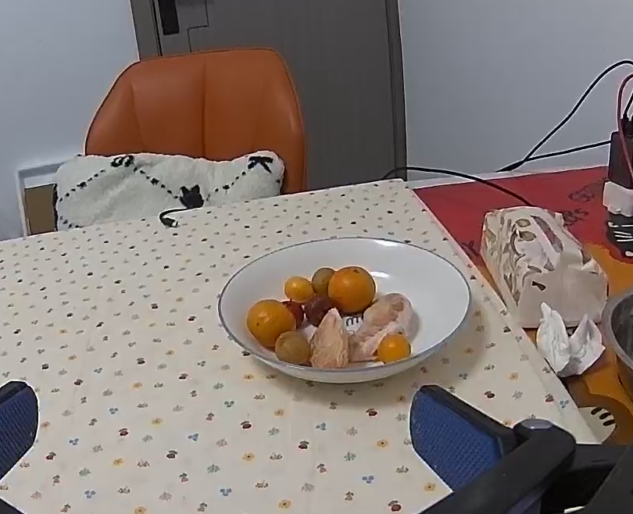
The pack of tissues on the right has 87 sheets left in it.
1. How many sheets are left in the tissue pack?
87 sheets
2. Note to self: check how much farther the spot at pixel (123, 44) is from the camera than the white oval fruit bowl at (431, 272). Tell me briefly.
Around 122 cm deeper.
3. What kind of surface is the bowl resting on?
It is on a table covered with a cream cloth that has small colourful prints.
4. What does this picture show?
A white bowl of mixed fruit sits on a table with a patterned cloth, with an orange chair behind it and blue-padded gripper jaws at the bottom edge.
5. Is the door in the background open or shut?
Shut
